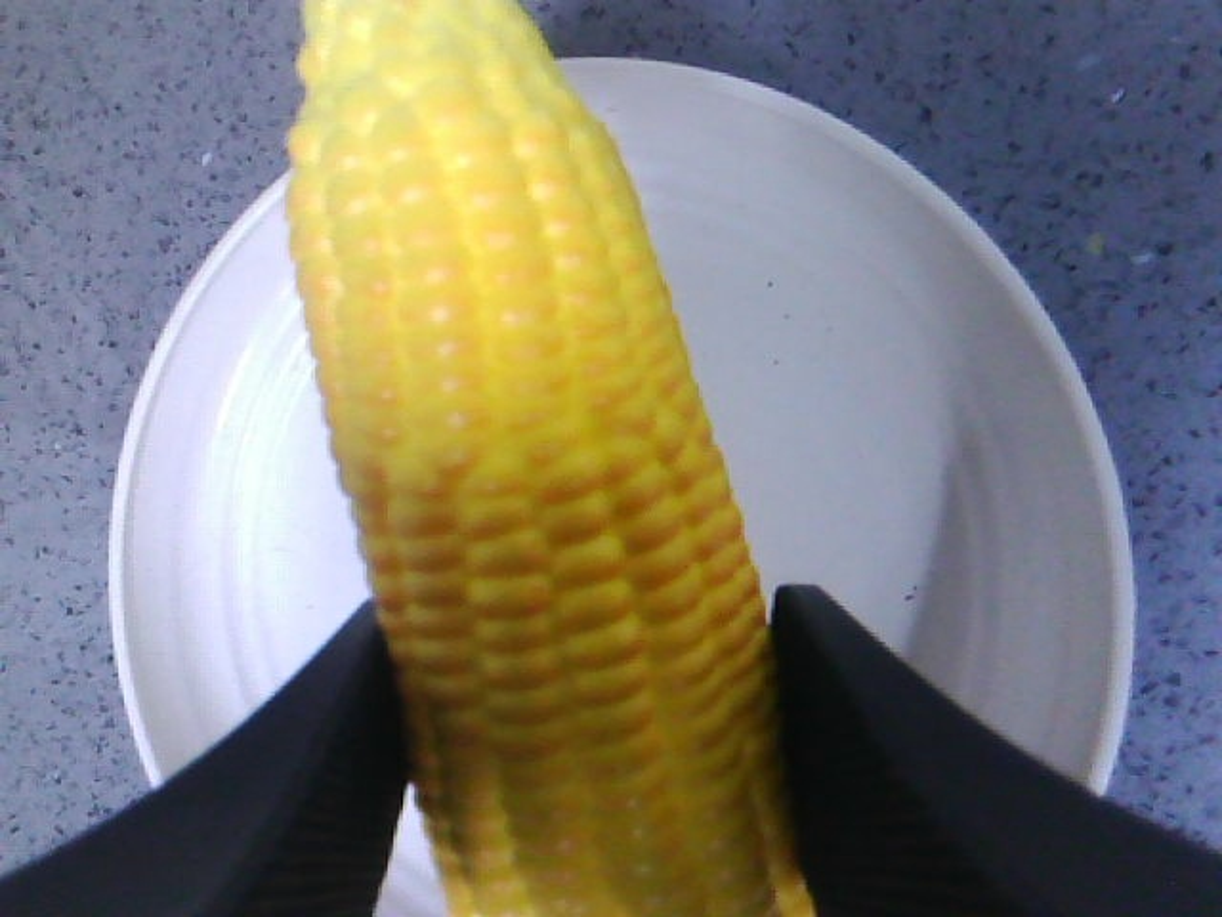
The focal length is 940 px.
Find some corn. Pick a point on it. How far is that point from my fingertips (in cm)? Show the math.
Where the fingertips would meet: at (589, 656), depth ≈ 12.0 cm
Corn: at (531, 469), depth ≈ 9.8 cm
Ahead = object depth - fingertip depth = 9.8 - 12.0 = -2.2 cm
Right of the fingertips ≈ -0.6 cm
Down from the fingertips ≈ -2.5 cm
Straight-line distance = sqrt(ahead^2 + right^2 + down^2) = sqrt((-2.2)^2 + (-0.6)^2 + (-2.5)^2) = 3.4 cm
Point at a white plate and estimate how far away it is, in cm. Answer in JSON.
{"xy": [905, 421], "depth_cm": 16.2}
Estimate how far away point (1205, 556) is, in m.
0.163
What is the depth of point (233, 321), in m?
0.204
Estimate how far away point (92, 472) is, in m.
0.241
